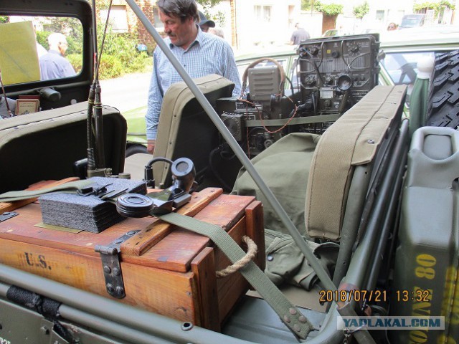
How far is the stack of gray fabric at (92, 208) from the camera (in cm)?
127.7
